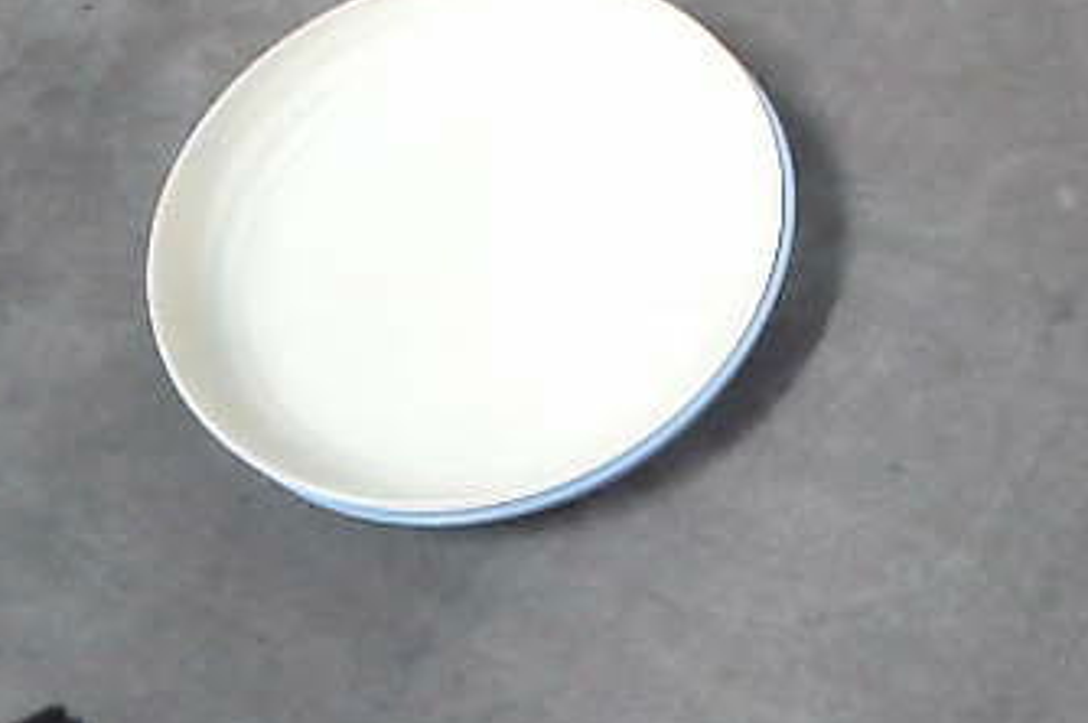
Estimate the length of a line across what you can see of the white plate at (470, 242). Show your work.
Physical size ≈ 19.7 cm
Edges: (252, 461), (692, 21)
Size in the image = √((692 − 252)² + (461 − 21)²) = 622 px
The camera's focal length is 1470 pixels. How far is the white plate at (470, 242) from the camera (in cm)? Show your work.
Distance from the camera = focal length × physical size / size in the image = 1470 × 19.7 / 622 = 46.6 cm
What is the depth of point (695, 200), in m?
0.46
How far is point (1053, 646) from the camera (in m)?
0.38
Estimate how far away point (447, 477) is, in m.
0.43
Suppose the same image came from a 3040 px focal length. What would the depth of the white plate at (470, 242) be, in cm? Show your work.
Distance from the camera = focal length × physical size / size in the image = 3040 × 19.7 / 622 = 96.3 cm
